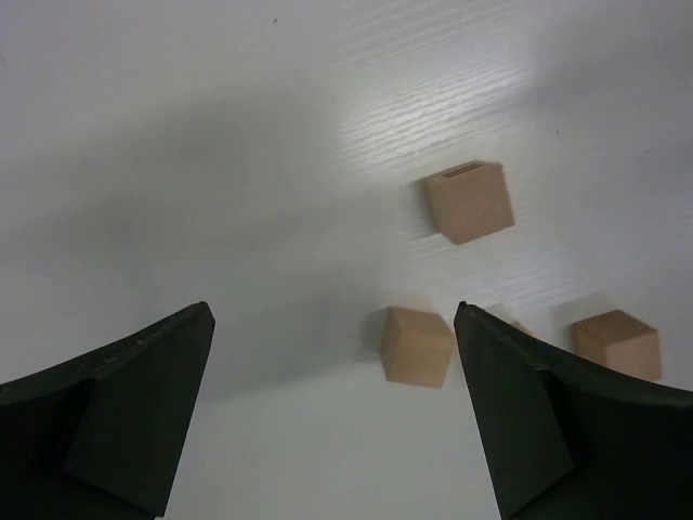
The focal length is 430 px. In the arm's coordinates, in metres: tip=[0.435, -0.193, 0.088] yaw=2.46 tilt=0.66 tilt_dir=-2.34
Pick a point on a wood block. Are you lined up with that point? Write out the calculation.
Wood block: pixel (614, 340)
Where the gripper would land if it went straight down: (327, 266)
Error right in the picture ≈ 0.147 m
Error up in the picture ≈ -0.037 m
Picture right, in the arm's axes = (cos(yaw), sin(yaw)) = (cos(2.46), sin(2.46)) = (-0.777, 0.630)
Picture up, in the arm's axes = (-sin(yaw), cos(yaw)) = (-0.630, -0.777)
Move = error right × picture right + error up × picture up = 0.147 × (-0.777, 0.630) + (-0.037) × (-0.630, -0.777) = (-0.091, 0.121) m
Goal = tip + move = (0.435, -0.193) + (-0.091, 0.121) = (0.344, -0.072) m
Length of the move = √((-0.091)² + 0.121²) = 0.151 m
Lined up (within 0.02 m)? 0.151 ≥ 0.02, so no
